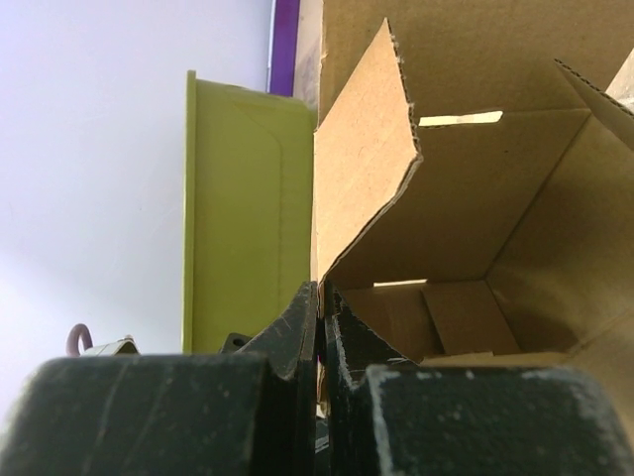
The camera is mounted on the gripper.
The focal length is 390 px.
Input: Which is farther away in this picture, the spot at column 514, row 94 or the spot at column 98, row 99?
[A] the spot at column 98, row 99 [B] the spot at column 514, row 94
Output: [A]
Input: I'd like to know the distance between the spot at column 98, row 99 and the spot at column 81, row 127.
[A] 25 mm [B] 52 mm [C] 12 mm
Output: [B]
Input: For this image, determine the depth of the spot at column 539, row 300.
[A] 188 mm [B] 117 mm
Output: [A]
